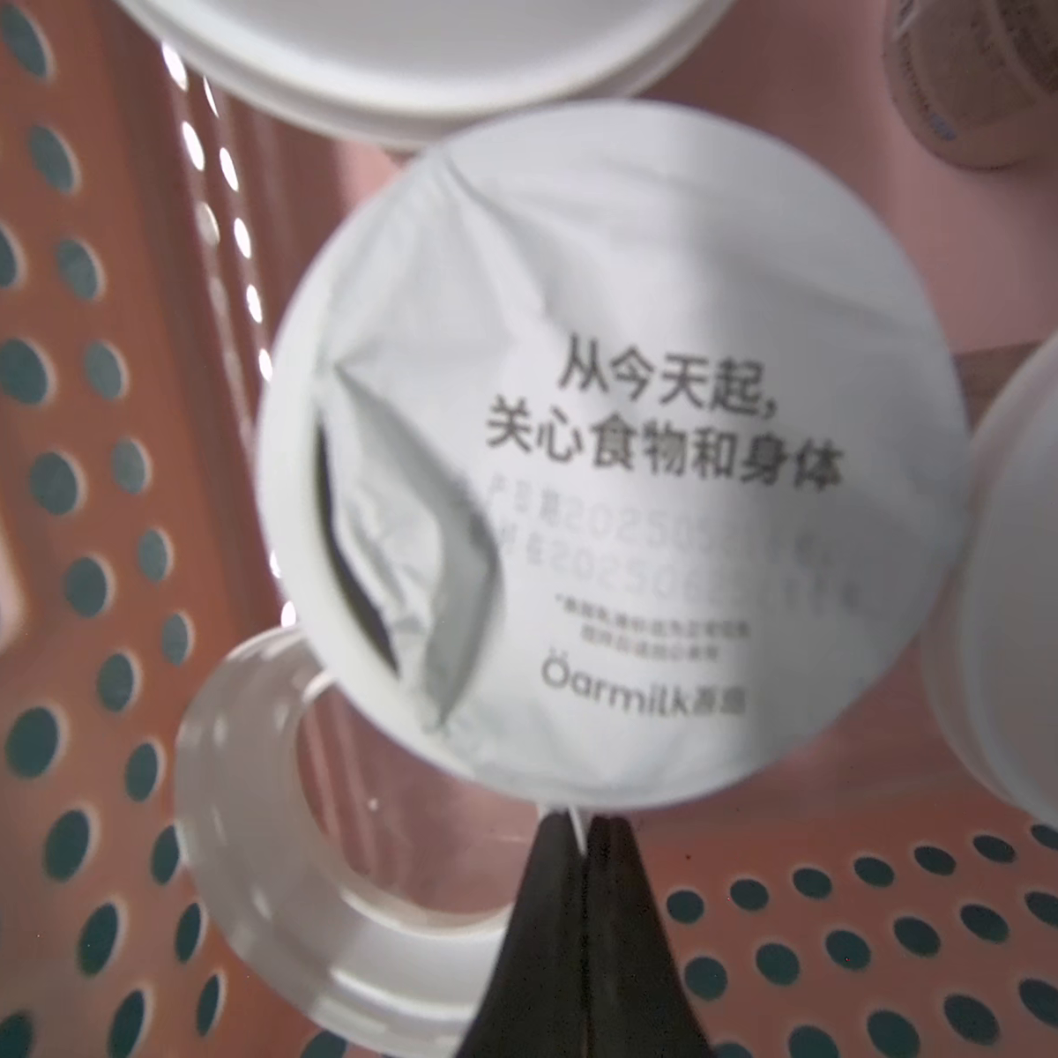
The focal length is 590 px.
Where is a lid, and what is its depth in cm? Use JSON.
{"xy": [615, 361], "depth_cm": 6.5}
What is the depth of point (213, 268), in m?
0.113
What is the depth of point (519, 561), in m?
0.067
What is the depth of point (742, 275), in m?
0.063
